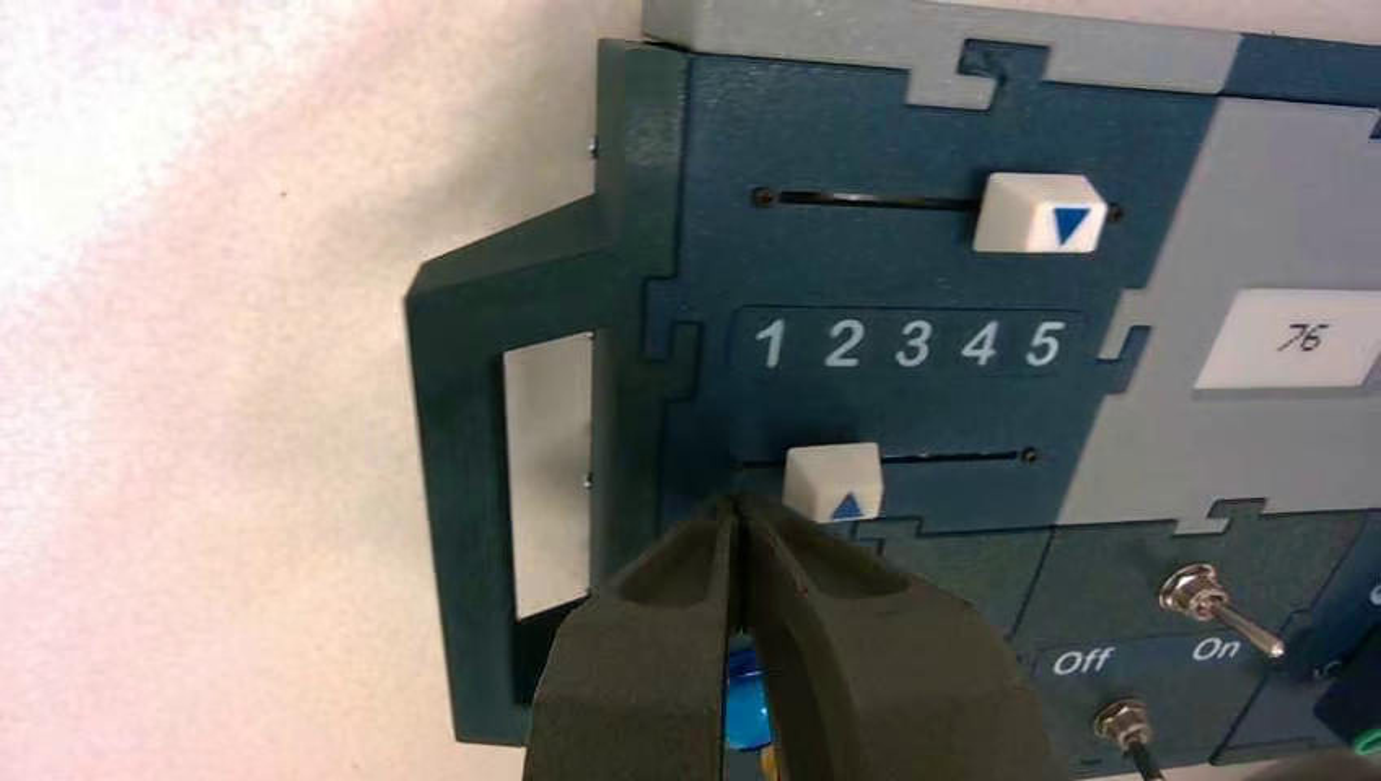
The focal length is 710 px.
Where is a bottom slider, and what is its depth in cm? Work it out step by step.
Pixel: (834, 484)
Endpoints: (784, 486), (883, 480)
Apparent span = sqrt((883 - 784)^2 + (486 - 480)^2) = 99 px
True span ≈ 2.0 cm
Depth = focal length * true span / apparent span = 710 * 2.0 / 99 = 14.3 cm
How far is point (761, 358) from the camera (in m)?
0.137
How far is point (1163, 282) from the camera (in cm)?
14.6
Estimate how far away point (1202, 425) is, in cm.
16.8
